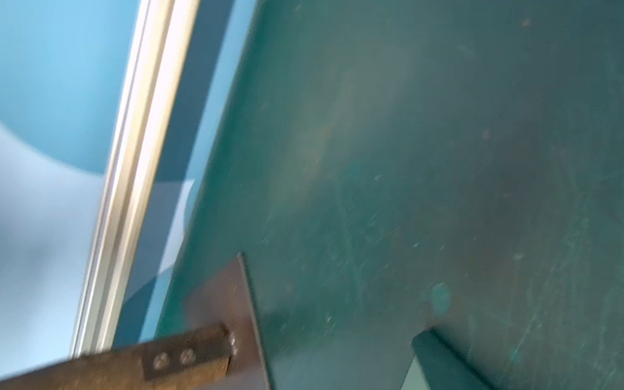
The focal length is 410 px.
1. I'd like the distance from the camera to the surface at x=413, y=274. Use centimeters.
Roughly 25.8cm
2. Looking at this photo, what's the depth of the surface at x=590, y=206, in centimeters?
Roughly 17.1cm
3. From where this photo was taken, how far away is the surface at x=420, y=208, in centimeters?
Roughly 25.4cm
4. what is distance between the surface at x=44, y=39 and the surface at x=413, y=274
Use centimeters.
Roughly 35.4cm
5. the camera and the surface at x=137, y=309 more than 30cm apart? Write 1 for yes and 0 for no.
1
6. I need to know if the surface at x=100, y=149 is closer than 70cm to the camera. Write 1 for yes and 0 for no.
1
